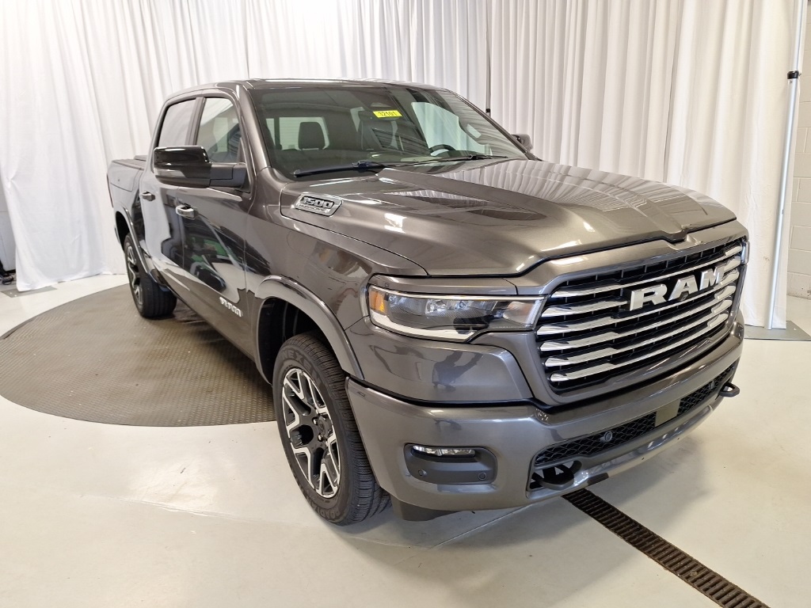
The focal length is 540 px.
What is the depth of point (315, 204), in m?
2.14
